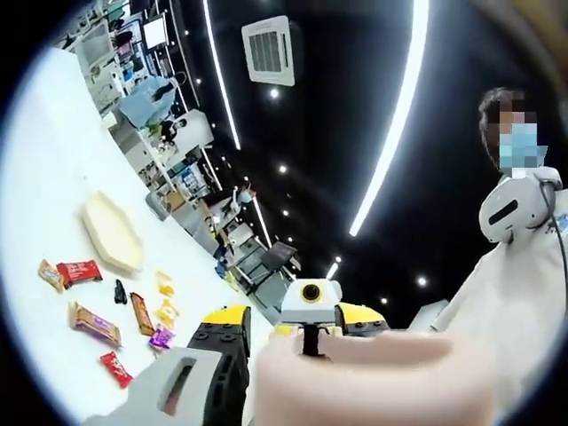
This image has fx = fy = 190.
| pixel (261,201) z distance from camera | 17.3 feet |
| z offset pixel (353,249) from pixel (291,126) | 3.0 feet |
| additional distance pixel (232,99) beyond pixel (216,67) | 2.1 feet |
| pixel (324,138) camera distance | 7.8 feet |
| 3D distance between pixel (217,248) and pixel (291,126) | 6.8 feet |
| distance from camera to pixel (217,248) | 6.0 feet |
| line length pixel (216,67) to pixel (232,99) | 2.7 feet |
